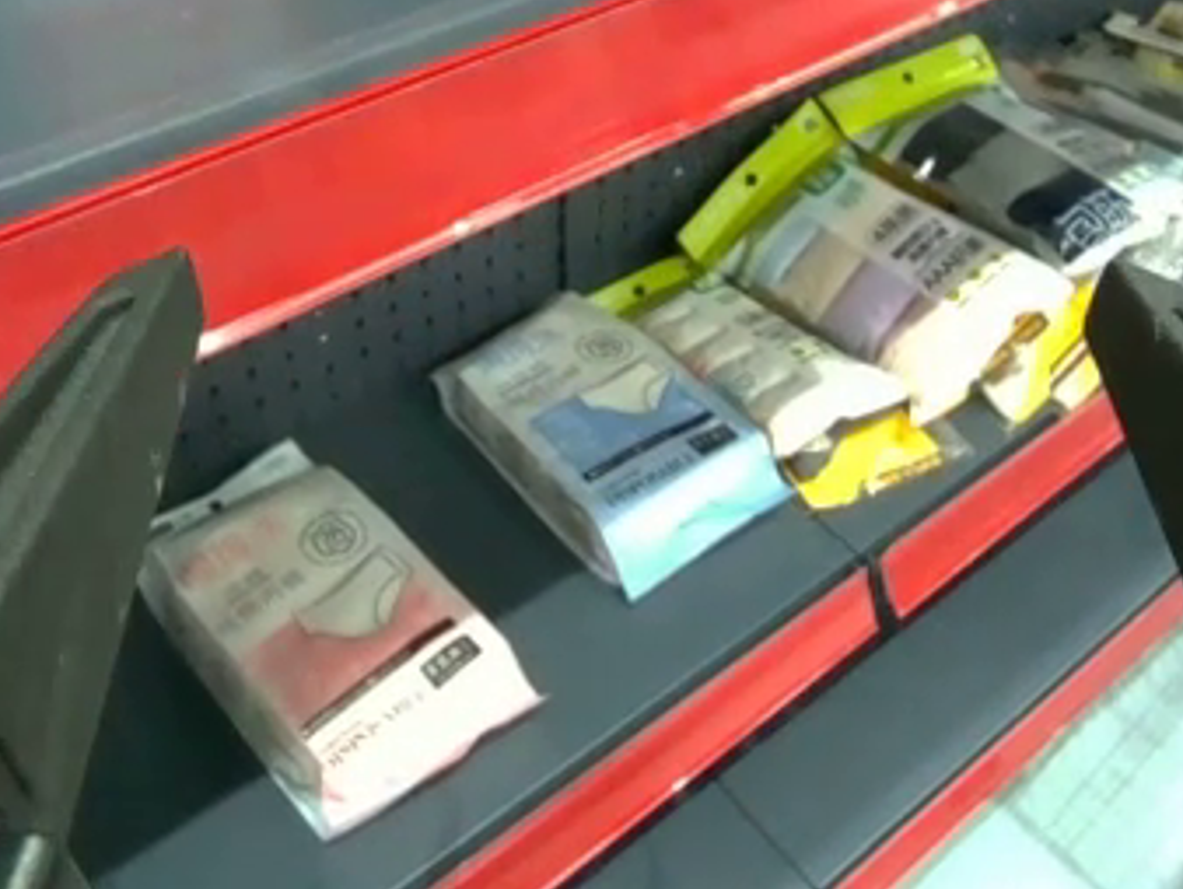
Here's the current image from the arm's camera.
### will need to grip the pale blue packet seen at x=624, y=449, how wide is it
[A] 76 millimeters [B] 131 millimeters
B

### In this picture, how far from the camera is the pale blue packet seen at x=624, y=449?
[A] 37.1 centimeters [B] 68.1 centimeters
B

